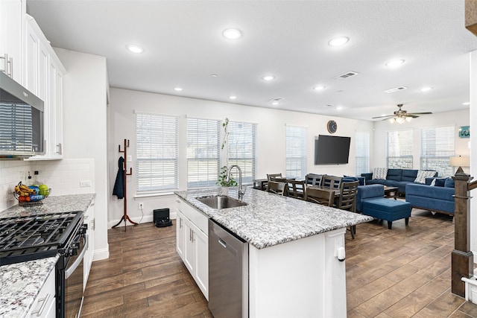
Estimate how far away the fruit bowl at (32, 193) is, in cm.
237.1
